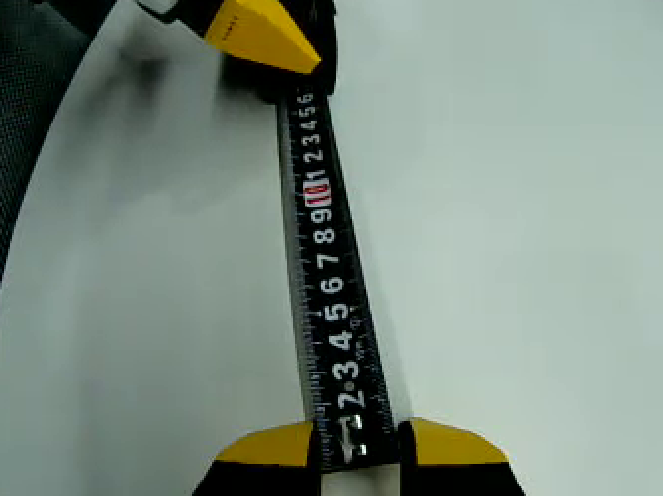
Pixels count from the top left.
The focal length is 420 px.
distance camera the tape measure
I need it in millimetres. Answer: approx. 118 millimeters
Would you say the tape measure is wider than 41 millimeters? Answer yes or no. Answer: no
